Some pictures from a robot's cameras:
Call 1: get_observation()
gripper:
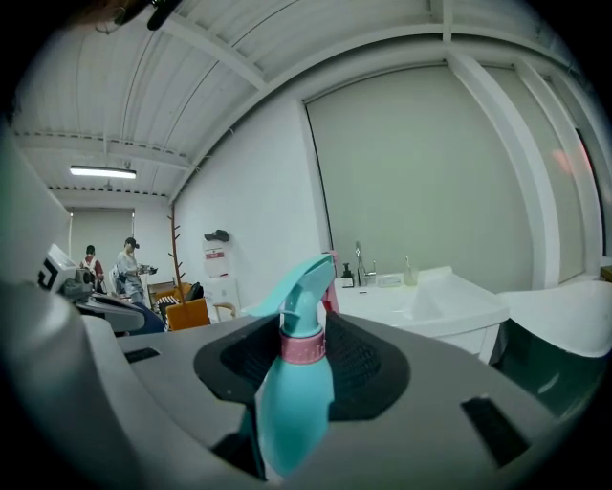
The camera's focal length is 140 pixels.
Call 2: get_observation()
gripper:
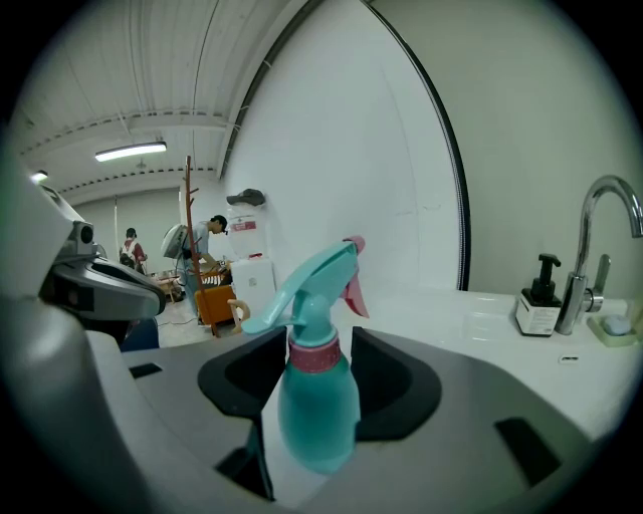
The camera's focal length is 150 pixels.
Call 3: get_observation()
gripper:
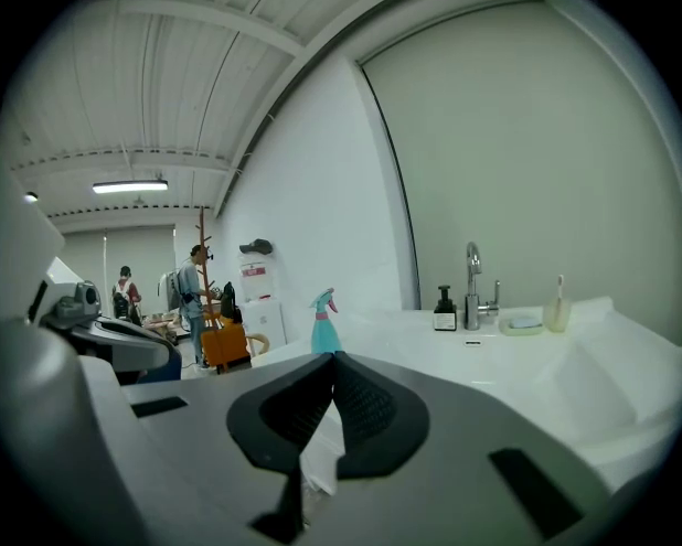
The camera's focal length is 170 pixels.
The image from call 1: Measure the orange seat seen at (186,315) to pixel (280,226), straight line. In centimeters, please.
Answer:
135.2 centimeters
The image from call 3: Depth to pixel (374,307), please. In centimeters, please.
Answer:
71.8 centimeters
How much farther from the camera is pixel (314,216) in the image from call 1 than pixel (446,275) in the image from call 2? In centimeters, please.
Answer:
68.2 centimeters
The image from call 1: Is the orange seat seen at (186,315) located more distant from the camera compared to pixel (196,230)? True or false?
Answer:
False
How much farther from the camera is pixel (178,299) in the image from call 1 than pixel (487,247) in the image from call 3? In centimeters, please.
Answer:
162.6 centimeters
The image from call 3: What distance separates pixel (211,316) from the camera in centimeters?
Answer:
112.4 centimeters
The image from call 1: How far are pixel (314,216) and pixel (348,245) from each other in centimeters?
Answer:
31.9 centimeters
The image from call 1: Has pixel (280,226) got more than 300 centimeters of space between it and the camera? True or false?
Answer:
False
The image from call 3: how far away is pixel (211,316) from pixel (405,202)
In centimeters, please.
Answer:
156.8 centimeters
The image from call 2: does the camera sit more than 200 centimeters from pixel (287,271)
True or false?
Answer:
False
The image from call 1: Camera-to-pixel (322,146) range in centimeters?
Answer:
109.5 centimeters
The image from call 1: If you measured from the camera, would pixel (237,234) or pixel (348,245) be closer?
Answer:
Pixel (348,245)
